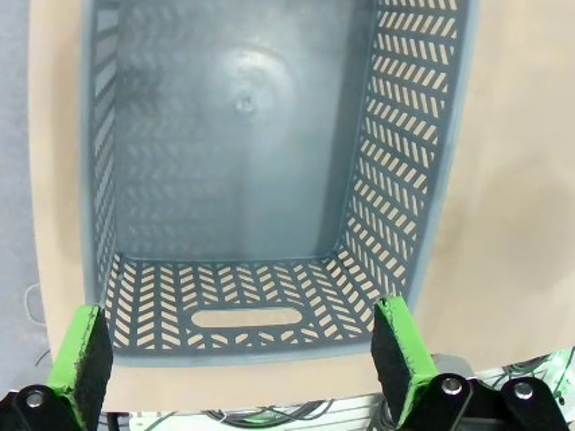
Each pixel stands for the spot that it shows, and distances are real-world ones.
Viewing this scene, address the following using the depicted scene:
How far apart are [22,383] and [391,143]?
1579 millimetres

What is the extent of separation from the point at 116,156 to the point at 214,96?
9.0cm

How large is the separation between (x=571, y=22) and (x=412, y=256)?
326mm

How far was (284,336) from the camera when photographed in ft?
1.132

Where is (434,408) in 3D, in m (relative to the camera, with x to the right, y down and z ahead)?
(0.030, 0.040, 0.093)

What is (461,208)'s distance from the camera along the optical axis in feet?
1.571

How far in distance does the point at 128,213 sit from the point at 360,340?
20.7cm

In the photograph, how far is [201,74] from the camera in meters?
0.352

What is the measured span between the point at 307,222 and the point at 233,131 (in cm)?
10.9

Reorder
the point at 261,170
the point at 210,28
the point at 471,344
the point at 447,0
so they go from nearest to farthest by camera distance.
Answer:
the point at 447,0, the point at 210,28, the point at 261,170, the point at 471,344

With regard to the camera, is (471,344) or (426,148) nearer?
(426,148)

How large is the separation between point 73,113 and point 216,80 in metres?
0.114

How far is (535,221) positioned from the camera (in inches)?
20.48

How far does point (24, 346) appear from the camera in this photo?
1.381 metres

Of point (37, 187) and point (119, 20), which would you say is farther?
point (37, 187)

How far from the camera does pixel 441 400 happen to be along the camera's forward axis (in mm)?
95

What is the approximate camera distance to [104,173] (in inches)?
11.62

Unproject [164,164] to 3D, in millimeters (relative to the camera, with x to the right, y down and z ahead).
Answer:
(-96, -39, 374)

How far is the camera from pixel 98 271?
0.919 feet

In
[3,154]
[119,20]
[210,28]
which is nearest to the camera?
[119,20]

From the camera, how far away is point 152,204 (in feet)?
1.263

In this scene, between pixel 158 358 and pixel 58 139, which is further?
pixel 58 139

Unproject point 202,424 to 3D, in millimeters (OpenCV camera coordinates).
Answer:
(-122, 311, 669)
